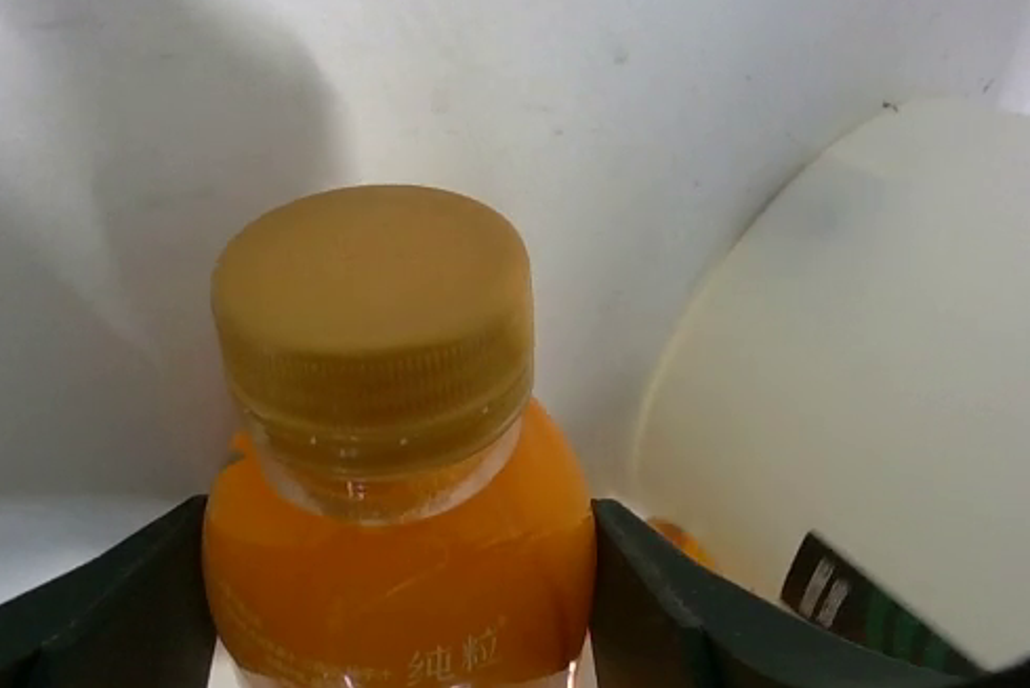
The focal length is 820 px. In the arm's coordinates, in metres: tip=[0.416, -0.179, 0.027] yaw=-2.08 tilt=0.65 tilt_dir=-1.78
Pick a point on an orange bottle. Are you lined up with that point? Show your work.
Orange bottle: pixel (387, 646)
Spot straight below the gripper: (402, 516)
Error right in the image ≈ -0.023 m
Error up in the image ≈ 0.019 m (measured in the arm's xy plane; from this camera angle, the point appears below the landing spot)
Image right, in the arm's axes = (cos(yaw), sin(yaw)) = (cos(-2.08), sin(-2.08)) = (-0.487, -0.873)
Image up, in the arm's axes = (-sin(yaw), cos(yaw)) = (0.873, -0.487)
Move = error right × image right + error up × image up = -0.023 × (-0.487, -0.873) + 0.019 × (0.873, -0.487) = (0.028, 0.011) m
New position = tip + move = (0.416, -0.179) + (0.028, 0.011) = (0.444, -0.168) m
Length of the move = √(0.028² + 0.011²) = 0.030 m
Lined up (within 0.02 m)? 0.030 ≥ 0.02, so no
